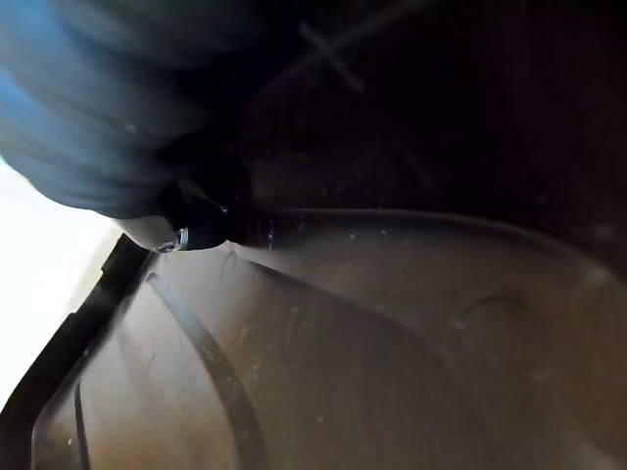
- Determine whether point 262,126 is positioned at a distance of less than 0.2 m from the camera.
= Yes.
- does the camera sit more than 0.048 m from point 316,449
= Yes.
- Which is the more faraway one, point 432,203 or point 226,306?
= point 226,306
- the camera and point 513,320 more than 0.13 m apart?
= No.
- Need depth of point 266,437 from the camera. Give it in m.
= 0.098
- Find the depth of point 435,242. Give it in m.
= 0.078
- How long would a straight line from point 432,203 to point 513,320 be in m?
= 0.032
